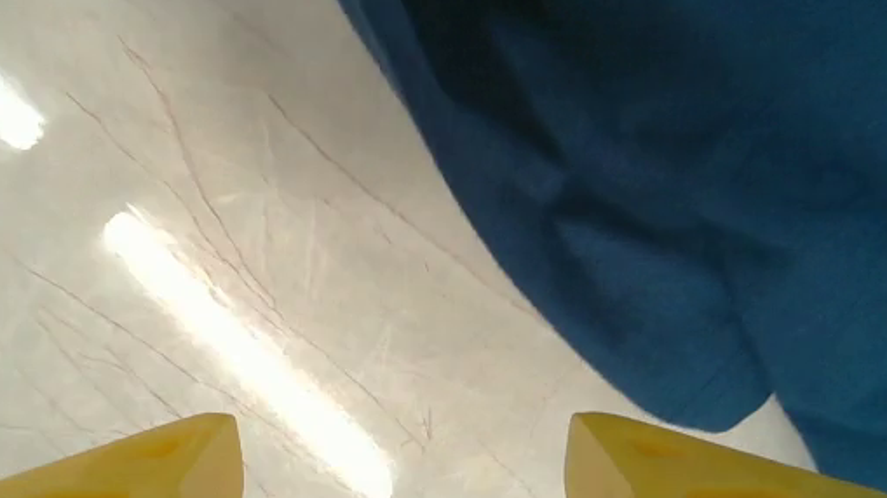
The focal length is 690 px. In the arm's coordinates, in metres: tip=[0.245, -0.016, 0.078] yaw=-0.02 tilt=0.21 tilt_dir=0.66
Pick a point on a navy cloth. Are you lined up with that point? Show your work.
Navy cloth: pixel (657, 0)
Going straight down, the gripper lands at: (355, 263)
Error right in the picture ≈ 0.055 m
Error up in the picture ≈ 0.056 m
Picture right, in the arm's axes = (cos(yaw), sin(yaw)) = (cos(-0.02), sin(-0.02)) = (1.000, -0.020)
Picture up, in the arm's axes = (-sin(yaw), cos(yaw)) = (0.020, 1.000)
Move = error right × picture right + error up × picture up = 0.055 × (1.000, -0.020) + 0.056 × (0.020, 1.000) = (0.056, 0.055) m
New position = tip + move = (0.245, -0.016) + (0.056, 0.055) = (0.301, 0.039) m
Length of the move = √(0.056² + 0.055²) = 0.078 m
Lined up (within 0.02 m)? 0.078 ≥ 0.02, so no
